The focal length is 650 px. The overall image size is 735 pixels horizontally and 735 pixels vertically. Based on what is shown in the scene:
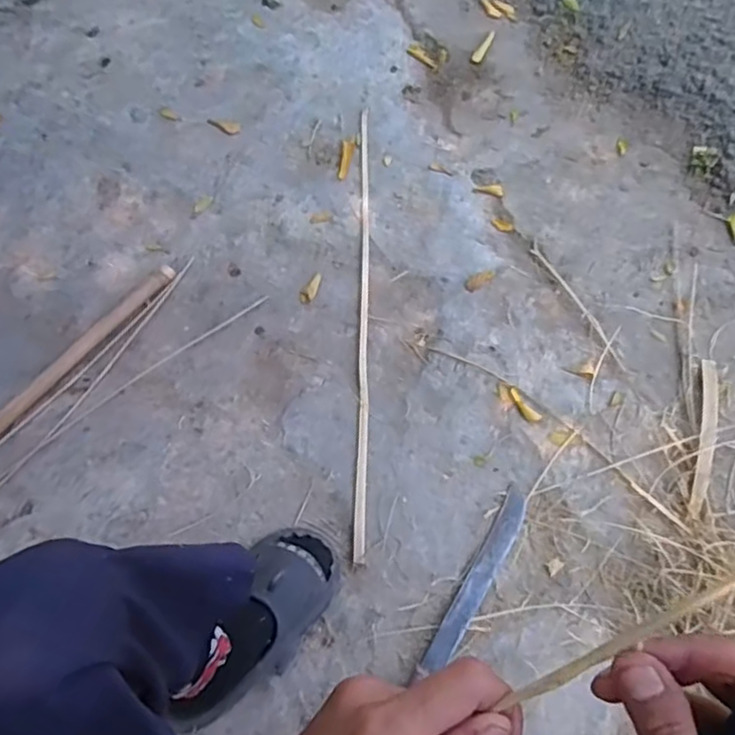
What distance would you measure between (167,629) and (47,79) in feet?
3.87

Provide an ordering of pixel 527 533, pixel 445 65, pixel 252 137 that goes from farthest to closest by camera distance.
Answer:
1. pixel 445 65
2. pixel 252 137
3. pixel 527 533

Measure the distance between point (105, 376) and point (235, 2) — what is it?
91.5 centimetres

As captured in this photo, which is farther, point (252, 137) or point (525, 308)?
point (252, 137)

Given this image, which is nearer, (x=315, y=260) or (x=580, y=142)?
(x=315, y=260)

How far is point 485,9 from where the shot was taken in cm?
144.0

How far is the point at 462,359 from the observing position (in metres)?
1.07

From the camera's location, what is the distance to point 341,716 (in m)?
0.27

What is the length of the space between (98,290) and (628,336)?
2.975ft

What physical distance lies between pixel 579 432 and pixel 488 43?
2.900ft

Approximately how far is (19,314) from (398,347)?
2.097ft

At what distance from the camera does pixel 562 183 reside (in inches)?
48.87

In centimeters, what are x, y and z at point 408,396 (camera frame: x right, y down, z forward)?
(6.5, 4.7, 103.6)

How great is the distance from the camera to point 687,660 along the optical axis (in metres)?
0.26

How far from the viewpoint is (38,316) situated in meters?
1.08

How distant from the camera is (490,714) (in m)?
0.28

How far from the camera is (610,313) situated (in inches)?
44.17

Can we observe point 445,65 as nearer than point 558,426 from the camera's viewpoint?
No

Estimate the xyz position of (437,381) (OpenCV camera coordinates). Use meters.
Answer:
(0.114, 0.023, 1.050)

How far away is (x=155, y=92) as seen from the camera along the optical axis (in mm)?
1284

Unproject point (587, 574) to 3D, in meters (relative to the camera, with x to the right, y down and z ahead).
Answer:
(0.316, 0.297, 0.932)

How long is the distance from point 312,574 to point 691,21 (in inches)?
51.39

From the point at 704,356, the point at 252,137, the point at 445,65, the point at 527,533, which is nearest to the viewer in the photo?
the point at 527,533
